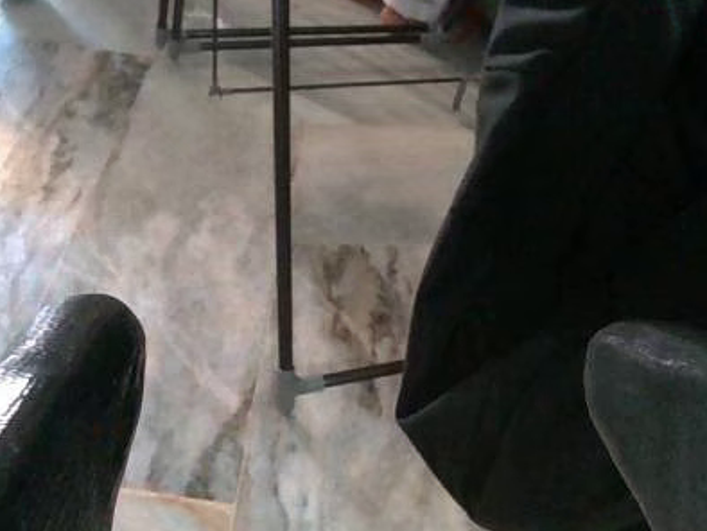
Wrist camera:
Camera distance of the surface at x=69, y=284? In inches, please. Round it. Estimated at 38 inches.
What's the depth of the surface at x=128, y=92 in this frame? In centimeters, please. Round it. Looks like 126 centimeters.
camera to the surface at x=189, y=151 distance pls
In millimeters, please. The camera is 1183 millimeters from the surface at x=189, y=151.
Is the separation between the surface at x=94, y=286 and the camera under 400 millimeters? no
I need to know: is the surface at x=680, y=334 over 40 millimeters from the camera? yes
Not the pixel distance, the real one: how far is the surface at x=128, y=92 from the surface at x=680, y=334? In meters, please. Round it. They're about 1.29 meters apart.
